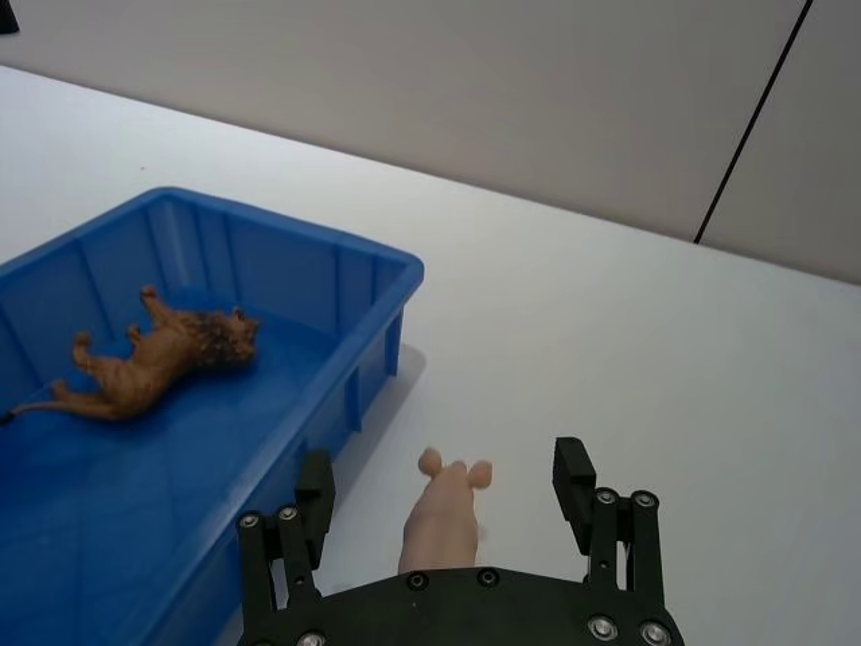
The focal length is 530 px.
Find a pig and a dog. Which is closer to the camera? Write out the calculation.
Pig: pixel (443, 517), depth: about 21.0 cm
Dog: pixel (155, 361), depth: about 28.2 cm
Comparison: 21.0 < 28.2
Closer to the camera: pig
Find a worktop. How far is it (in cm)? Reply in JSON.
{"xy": [646, 350], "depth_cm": 37.3}
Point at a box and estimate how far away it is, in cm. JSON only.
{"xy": [289, 222], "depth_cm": 30.8}
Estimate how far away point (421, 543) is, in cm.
20.1
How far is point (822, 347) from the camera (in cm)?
39.4
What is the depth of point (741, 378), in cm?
36.0
